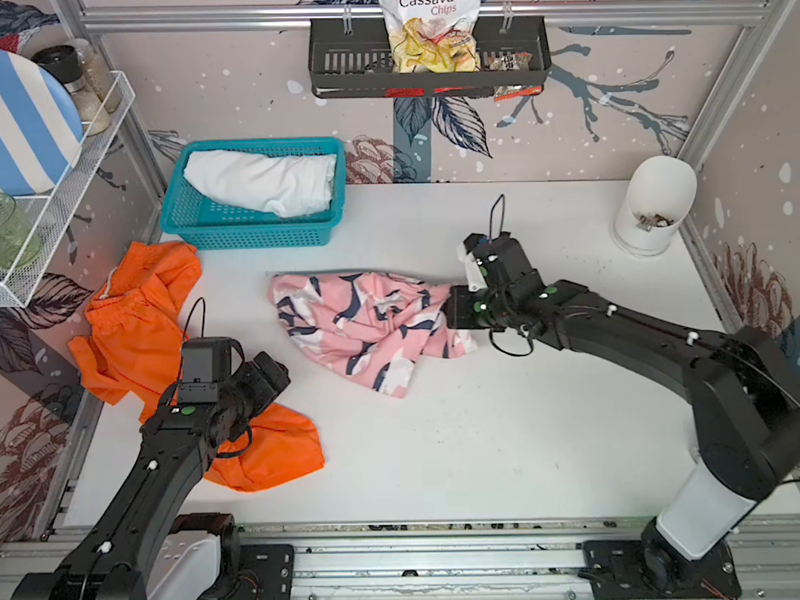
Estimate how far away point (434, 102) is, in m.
1.148
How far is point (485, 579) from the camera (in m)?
0.756
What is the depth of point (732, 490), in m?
0.495
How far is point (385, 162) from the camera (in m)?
1.251
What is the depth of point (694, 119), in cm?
115.4
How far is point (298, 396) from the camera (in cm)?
92.3
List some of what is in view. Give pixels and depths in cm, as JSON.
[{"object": "white shorts", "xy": [293, 186], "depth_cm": 115.1}, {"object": "white ceramic holder", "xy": [661, 194], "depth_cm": 105.1}, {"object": "red Chuba chips bag", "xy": [432, 23], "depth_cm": 86.2}, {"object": "dark lid spice jar", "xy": [63, 59], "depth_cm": 80.6}, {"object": "clear spice jar", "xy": [96, 96], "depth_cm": 86.6}]
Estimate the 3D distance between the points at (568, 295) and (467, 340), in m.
0.264
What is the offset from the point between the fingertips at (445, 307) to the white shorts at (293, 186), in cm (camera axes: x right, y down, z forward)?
-30.1, -22.6, 23.5
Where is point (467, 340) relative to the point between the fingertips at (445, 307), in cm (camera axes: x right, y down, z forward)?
3.4, 5.0, -2.5
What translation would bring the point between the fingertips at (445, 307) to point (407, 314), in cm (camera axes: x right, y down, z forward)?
-6.4, 1.3, 1.0
